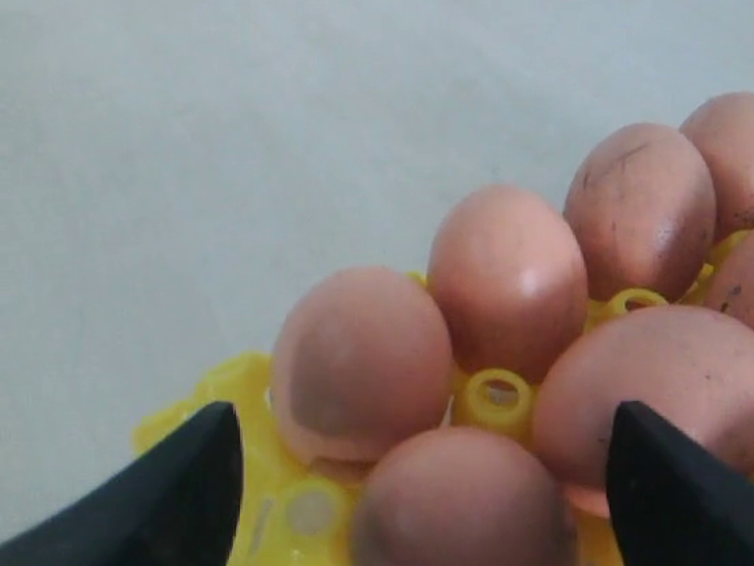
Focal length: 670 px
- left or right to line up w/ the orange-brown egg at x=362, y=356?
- Going by the photo, left.
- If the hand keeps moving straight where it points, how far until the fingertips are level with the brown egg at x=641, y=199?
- 7.6 cm or so.
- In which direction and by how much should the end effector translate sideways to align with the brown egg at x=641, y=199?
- 5.8 cm right to line up with the brown egg at x=641, y=199.
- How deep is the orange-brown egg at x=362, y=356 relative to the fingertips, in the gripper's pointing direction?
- 2.5 cm in the pointing direction.
